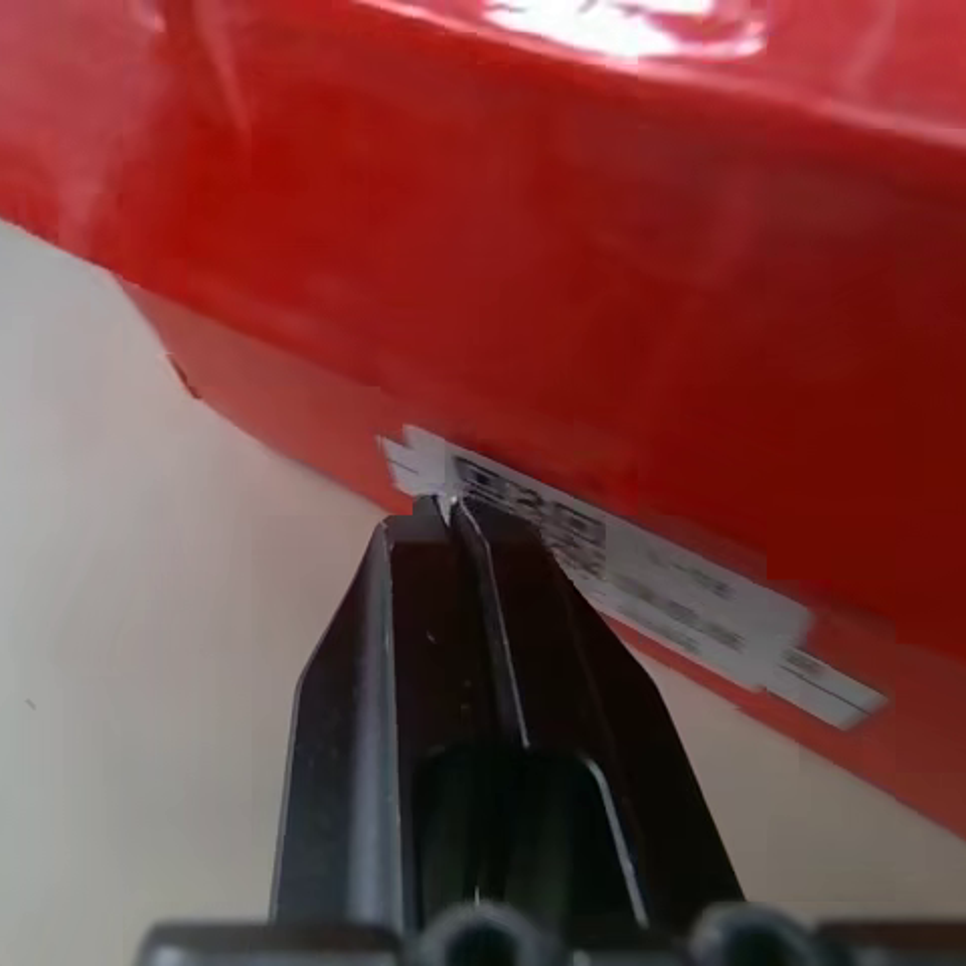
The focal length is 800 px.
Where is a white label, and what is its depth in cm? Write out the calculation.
Pixel: (622, 584)
Edges: (385, 453), (882, 701)
Apparent size = sqrt((882 - 385)^2 + (701 - 453)^2) = 555 px
Physical size: about 6.5 cm
Depth = focal length * physical size / apparent size = 800 * 6.5 / 555 = 9.4 cm
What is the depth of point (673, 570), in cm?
8.7
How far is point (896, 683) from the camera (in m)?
0.082
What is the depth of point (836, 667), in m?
0.086
